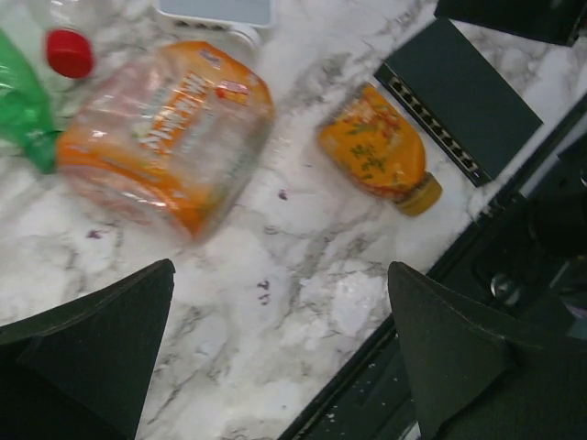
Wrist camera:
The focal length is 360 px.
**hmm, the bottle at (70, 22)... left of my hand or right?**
With respect to the fingers, the bottle at (70, 22) is located on the left.

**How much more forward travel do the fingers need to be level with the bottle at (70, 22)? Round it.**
In the pointing direction, the distance still to close between the jaws and the bottle at (70, 22) is 0.20 metres.

